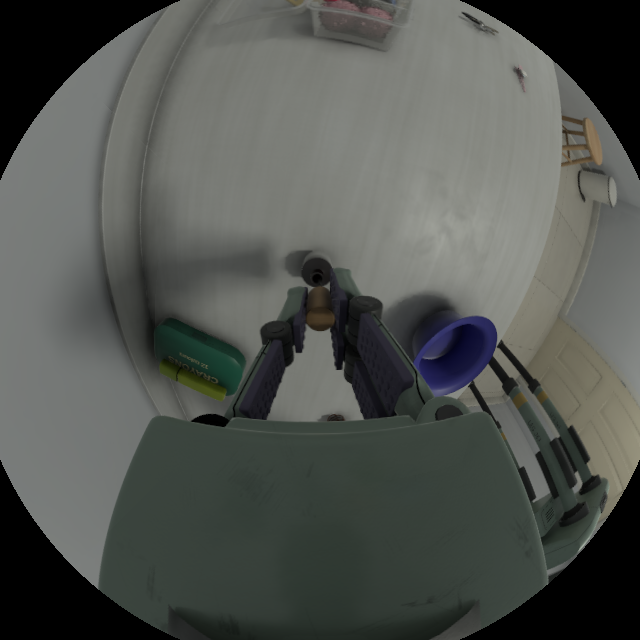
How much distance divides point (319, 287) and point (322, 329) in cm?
3.2

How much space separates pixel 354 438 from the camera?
0.115ft

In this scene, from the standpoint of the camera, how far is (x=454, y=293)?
23.7 cm

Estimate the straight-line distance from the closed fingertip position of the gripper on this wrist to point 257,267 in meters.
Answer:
0.125

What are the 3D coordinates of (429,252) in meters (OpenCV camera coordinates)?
(0.126, -0.078, 0.211)

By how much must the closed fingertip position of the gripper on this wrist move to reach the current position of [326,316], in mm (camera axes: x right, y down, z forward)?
(4, 4, -11)

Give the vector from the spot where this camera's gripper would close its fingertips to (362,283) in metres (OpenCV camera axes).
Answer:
(0.049, -0.035, 0.102)

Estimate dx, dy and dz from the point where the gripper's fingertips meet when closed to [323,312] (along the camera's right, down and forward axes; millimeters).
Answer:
(2, 2, -12)

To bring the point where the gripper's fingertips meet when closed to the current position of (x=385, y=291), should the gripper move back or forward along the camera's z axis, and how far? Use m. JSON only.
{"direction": "forward", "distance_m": 0.107}

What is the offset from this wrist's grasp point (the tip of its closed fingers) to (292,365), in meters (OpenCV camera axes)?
(-0.039, 0.071, 0.167)

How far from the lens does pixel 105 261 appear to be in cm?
13.9

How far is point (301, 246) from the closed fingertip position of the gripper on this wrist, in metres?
0.108

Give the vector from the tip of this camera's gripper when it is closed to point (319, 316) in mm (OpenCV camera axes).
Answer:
(0, 4, -11)

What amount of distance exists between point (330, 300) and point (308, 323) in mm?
21

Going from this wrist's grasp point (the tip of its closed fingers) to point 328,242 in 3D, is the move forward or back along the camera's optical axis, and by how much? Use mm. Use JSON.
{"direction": "forward", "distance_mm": 78}

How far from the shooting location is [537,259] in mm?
200

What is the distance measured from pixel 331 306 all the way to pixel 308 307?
14 mm

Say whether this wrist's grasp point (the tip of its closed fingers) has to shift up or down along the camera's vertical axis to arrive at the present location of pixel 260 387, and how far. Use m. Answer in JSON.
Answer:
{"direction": "down", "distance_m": 0.029}

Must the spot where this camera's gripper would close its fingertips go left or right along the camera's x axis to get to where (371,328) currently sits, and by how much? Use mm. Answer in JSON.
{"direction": "right", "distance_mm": 19}

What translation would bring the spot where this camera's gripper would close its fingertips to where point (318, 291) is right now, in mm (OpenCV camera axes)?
(0, -12, 4)
